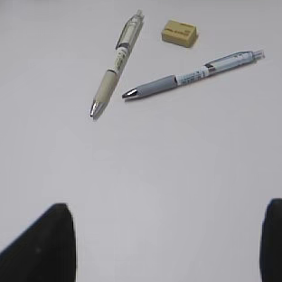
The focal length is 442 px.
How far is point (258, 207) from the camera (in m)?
0.35
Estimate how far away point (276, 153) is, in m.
0.37
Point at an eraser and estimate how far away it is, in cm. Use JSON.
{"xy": [178, 32], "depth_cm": 45.0}
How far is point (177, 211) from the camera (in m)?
0.35
